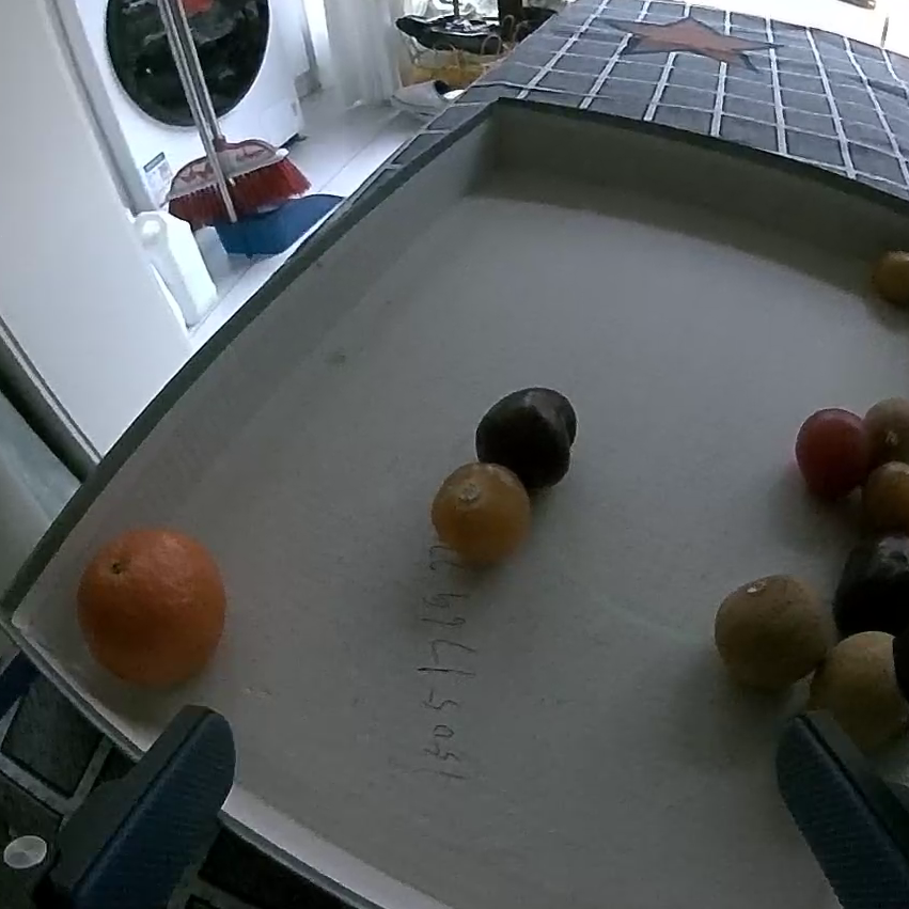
[request] If the robot picked up the large bright orange at <151, 605>, would it need to carry it left or right to reach the rectangular tray at <605, 306>?
[reply] right
[request] Someone wants to drag the dark purple plum to the large bright orange at <151, 605>. Do they drag it right or left in the picture?
[reply] left
[request] The large bright orange at <151, 605> doesn't move. Which way, right or left, does the small yellow-orange citrus need to travel in the image to reach it?
[reply] left
[request] Versus the small yellow-orange citrus, is the rectangular tray at <605, 306> closer or farther in camera depth?
[reply] farther
[request] Measured from the large bright orange at <151, 605>, is the rectangular tray at <605, 306> up or down in the camera frame?
[reply] up
[request] To head to the small yellow-orange citrus, should the rectangular tray at <605, 306> move down or up in the image?
[reply] down
[request] With the large bright orange at <151, 605> as the destination, does the rectangular tray at <605, 306> travel closer to the camera or farther from the camera?
[reply] closer
[request] Is the small yellow-orange citrus small enough across to fit between gripper fingers set to 0.06 meters? (yes/no)
[reply] yes
